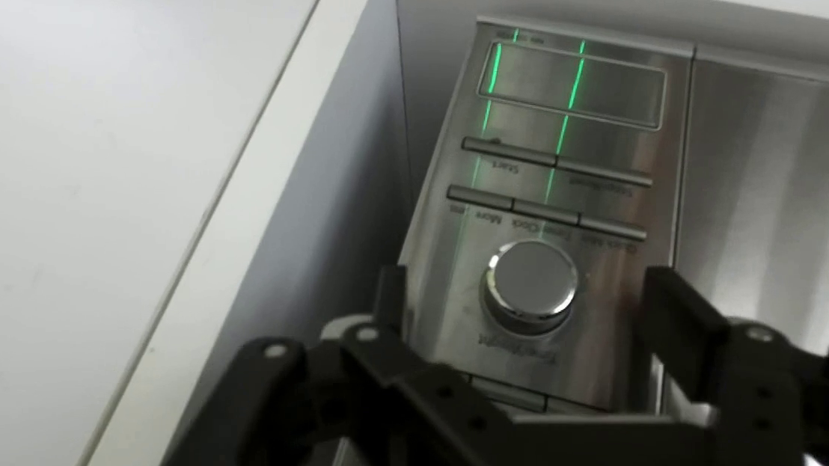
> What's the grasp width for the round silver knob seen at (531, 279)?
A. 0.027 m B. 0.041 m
A.
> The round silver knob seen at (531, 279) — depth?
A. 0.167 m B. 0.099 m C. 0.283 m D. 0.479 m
A.
